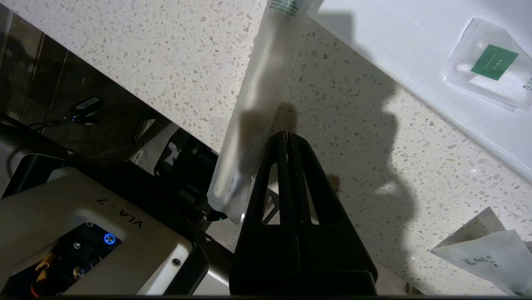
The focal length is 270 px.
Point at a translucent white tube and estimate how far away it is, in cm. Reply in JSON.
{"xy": [285, 13], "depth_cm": 17.4}
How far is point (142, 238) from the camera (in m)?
0.312
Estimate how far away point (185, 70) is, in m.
0.217
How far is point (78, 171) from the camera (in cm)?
34.6
